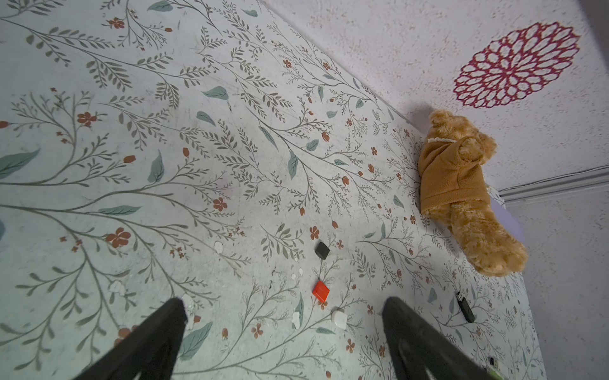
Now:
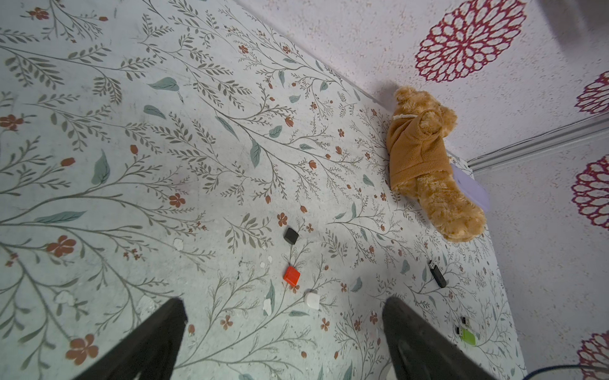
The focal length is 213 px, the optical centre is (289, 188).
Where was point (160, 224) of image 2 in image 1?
[204, 225]
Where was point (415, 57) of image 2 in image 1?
[455, 81]
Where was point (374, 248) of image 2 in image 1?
[402, 272]
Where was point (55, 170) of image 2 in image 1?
[119, 165]
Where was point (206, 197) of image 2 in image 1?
[245, 203]
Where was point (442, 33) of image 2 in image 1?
[485, 60]
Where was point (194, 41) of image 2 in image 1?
[244, 54]
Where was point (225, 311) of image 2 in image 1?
[257, 319]
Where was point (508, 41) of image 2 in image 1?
[557, 72]
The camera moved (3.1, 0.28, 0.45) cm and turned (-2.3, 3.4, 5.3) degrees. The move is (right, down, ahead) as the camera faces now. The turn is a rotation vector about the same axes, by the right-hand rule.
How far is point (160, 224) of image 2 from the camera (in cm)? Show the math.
In image 1: (204, 225)
Lens distortion: small
Without the rotation = (204, 225) rotated by (2.3, -3.4, -5.3) degrees = (193, 225)
Parallax in x = 193 − 160 = 33 px
Pixels from centre = 193 − 289 = -96 px
Depth = (focal length × move right − pixels from centre × move ahead) / parallax = (213 × 3.1 − (-96) × 0.45) / 33 = (660.3 − (-43.2)) / 33 = 703.5 / 33 = 21.3 cm
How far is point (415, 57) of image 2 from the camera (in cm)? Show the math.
In image 1: (455, 81)
Lens distortion: small, but non-square pixels can throw off triangulation
Depth ≈ 45.0 cm
